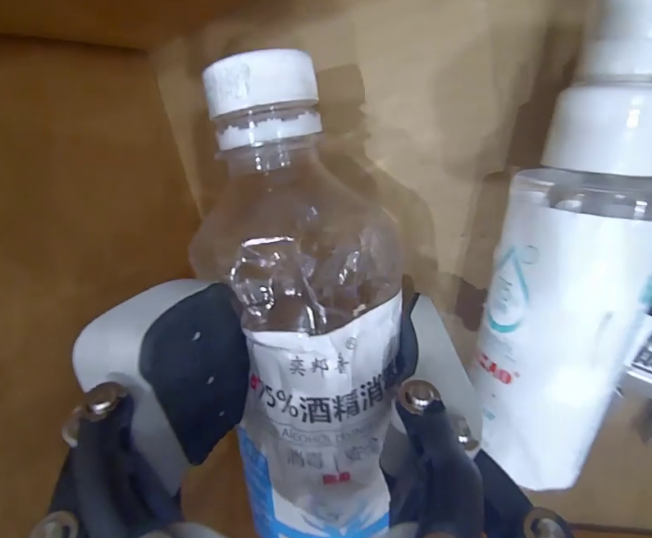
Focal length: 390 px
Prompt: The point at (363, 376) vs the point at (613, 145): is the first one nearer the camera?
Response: nope

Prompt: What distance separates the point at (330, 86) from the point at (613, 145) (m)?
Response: 0.084 m

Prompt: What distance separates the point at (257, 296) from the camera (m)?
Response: 0.106 m

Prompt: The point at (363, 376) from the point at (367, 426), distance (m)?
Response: 0.017 m

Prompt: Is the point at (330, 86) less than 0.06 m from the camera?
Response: nope

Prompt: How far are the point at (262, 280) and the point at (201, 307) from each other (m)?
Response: 0.018 m

